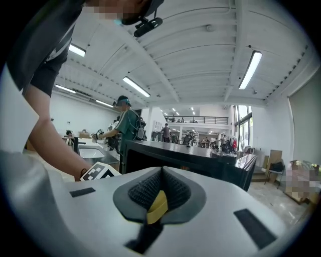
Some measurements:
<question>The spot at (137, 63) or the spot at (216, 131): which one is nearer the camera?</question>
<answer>spot at (137, 63)</answer>
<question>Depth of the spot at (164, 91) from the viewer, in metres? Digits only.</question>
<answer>3.01</answer>
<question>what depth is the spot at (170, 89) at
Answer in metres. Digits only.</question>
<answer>2.64</answer>
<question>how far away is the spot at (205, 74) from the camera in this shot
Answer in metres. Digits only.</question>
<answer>1.74</answer>
